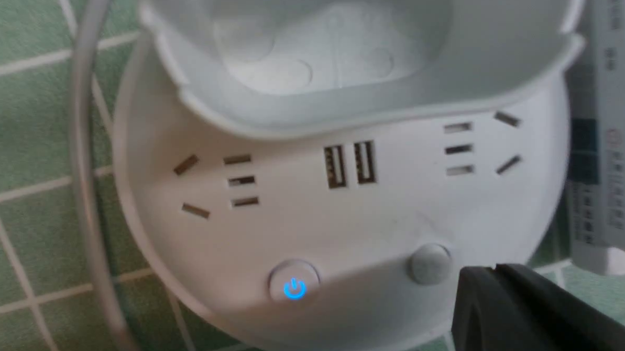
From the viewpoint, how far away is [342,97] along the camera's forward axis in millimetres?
123

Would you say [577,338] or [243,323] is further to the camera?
[243,323]

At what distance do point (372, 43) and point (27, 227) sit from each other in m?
0.130

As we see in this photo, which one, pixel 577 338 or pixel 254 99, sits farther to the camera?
pixel 254 99

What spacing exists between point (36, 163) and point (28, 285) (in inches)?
1.78

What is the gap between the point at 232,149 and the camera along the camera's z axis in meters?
0.130

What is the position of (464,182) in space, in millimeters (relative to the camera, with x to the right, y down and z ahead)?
(45, 2, 140)

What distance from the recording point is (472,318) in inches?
3.98

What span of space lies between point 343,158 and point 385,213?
2.1 centimetres

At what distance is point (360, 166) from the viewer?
13.5 cm

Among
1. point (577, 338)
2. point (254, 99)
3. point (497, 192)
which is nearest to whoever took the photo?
point (577, 338)

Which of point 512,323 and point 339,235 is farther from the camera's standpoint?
point 339,235

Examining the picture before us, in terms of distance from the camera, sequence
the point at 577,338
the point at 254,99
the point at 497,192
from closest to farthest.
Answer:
the point at 577,338 < the point at 254,99 < the point at 497,192

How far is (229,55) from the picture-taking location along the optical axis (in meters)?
0.127

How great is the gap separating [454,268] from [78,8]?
14.1 centimetres

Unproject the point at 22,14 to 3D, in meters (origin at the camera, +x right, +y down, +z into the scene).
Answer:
(-0.090, -0.050, 0.148)

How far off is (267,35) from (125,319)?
0.383ft

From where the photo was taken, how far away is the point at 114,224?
165mm

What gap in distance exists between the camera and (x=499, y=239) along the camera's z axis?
0.146m

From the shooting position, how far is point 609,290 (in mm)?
185

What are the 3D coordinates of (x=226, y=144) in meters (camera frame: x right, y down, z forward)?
(-0.024, -0.008, 0.130)

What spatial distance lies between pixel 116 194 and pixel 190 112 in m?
0.055

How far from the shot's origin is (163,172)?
0.430 ft
